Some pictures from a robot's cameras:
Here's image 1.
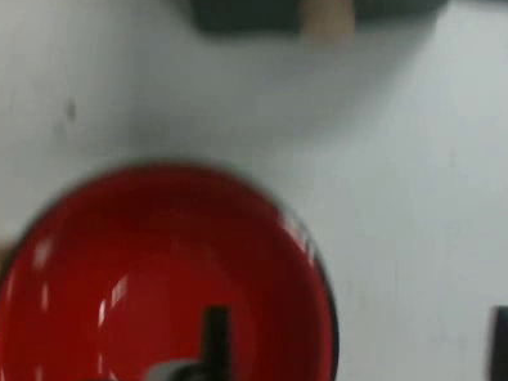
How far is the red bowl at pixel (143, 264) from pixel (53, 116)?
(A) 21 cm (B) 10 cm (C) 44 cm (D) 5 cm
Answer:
(B)
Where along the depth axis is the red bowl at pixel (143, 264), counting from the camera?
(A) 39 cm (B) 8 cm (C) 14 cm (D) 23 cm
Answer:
(A)
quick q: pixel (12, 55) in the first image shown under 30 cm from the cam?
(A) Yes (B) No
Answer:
(B)
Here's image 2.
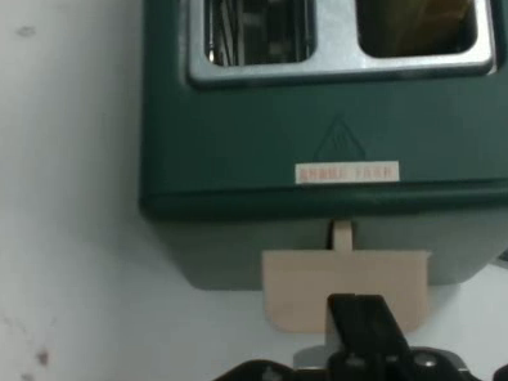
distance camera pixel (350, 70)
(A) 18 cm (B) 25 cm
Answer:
(B)
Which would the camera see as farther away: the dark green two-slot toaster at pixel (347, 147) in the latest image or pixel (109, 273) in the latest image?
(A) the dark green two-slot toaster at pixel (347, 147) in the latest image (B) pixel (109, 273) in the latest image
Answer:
(B)
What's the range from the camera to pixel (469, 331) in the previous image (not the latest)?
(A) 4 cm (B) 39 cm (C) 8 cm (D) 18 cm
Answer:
(B)
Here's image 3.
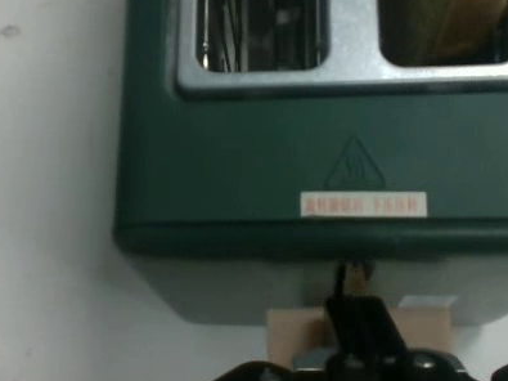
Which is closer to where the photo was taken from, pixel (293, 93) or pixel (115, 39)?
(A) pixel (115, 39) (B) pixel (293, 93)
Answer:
(B)
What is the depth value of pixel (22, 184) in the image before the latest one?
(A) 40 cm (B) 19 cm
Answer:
(A)
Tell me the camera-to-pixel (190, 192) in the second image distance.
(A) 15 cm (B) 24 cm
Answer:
(B)
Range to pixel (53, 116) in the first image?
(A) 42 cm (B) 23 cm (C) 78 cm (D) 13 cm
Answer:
(A)
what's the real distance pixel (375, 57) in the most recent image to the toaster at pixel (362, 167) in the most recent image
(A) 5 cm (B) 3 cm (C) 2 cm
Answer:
(B)
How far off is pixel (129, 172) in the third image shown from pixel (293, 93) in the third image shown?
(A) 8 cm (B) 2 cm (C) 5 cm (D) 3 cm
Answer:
(C)
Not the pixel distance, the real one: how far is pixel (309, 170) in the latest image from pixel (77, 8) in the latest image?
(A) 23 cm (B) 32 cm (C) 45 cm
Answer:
(A)
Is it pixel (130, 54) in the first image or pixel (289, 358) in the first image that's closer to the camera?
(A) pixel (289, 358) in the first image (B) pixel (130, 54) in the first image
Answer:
(A)
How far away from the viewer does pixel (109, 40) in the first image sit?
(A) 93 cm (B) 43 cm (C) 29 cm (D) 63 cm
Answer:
(B)
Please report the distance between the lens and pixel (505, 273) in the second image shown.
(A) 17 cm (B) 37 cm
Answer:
(B)
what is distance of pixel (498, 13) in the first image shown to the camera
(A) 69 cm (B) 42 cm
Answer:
(B)
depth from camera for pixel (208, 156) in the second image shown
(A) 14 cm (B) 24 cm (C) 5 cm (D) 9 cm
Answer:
(B)
